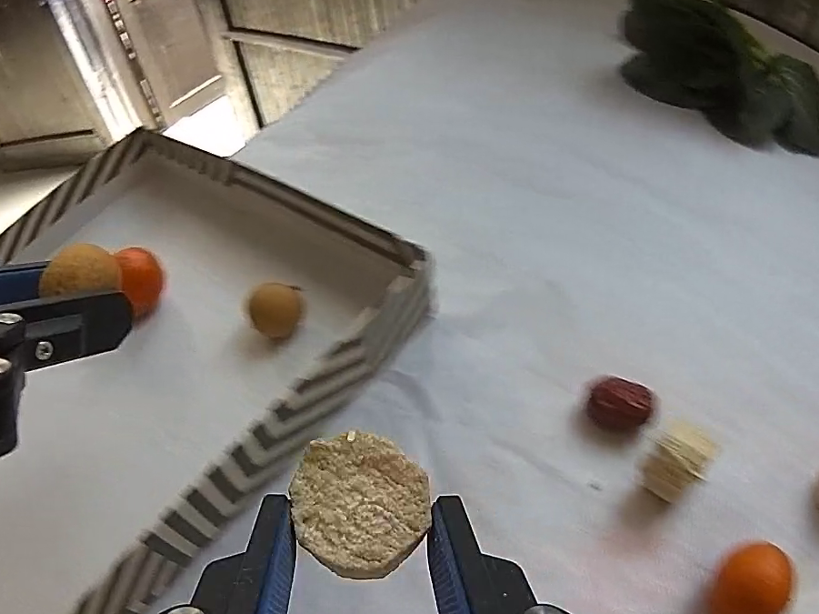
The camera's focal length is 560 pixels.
[INFO] the orange at (753, 582) camera depth: 132 millimetres
[INFO] distance camera to the pale round slice at (358, 496): 116 millimetres
[INFO] the pale round slice at (358, 496)_width: 30 millimetres
